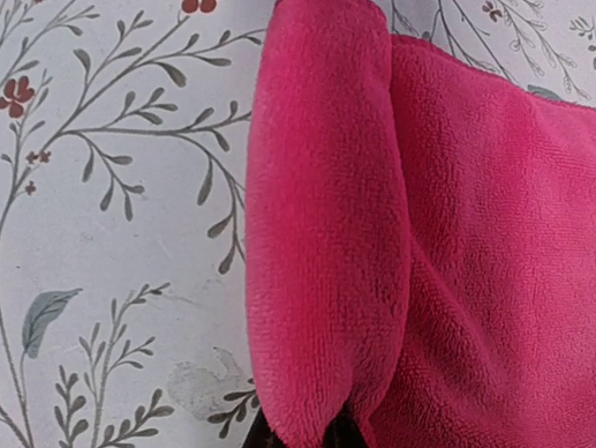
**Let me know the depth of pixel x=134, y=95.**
116 mm

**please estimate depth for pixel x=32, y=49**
112 mm

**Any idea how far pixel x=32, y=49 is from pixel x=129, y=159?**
63 mm

